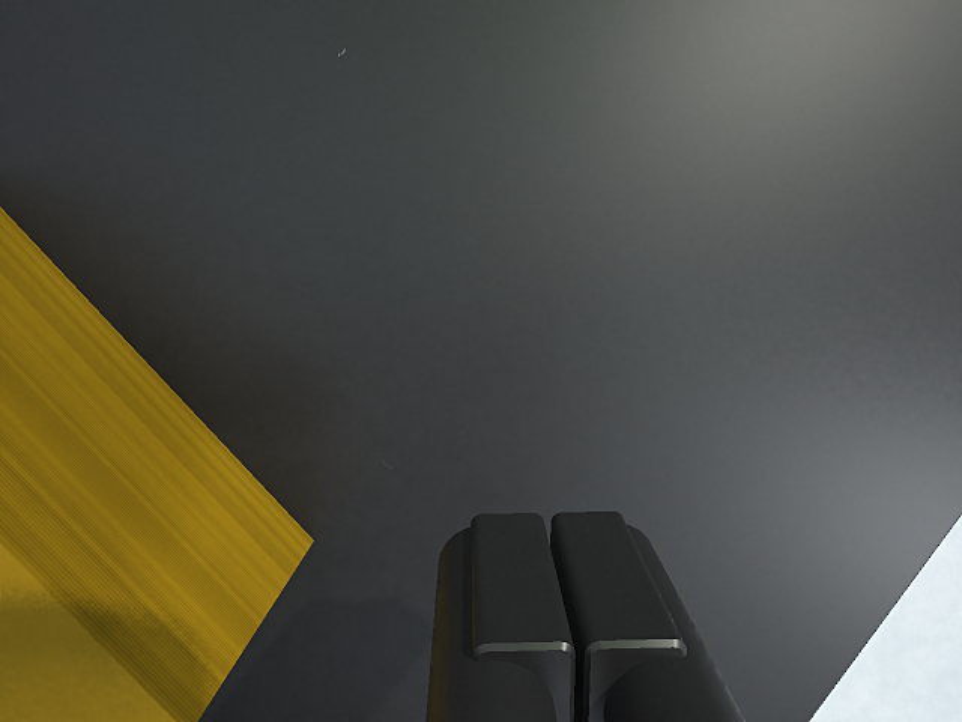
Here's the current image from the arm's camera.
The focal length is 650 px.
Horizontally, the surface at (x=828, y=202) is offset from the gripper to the right.
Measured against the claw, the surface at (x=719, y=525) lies right.
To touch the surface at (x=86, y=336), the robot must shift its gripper 0.081 meters left, 0.023 meters up and 0.040 meters forward.
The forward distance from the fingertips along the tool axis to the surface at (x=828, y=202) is 0.062 meters.
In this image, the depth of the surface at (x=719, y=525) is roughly 0.142 meters.
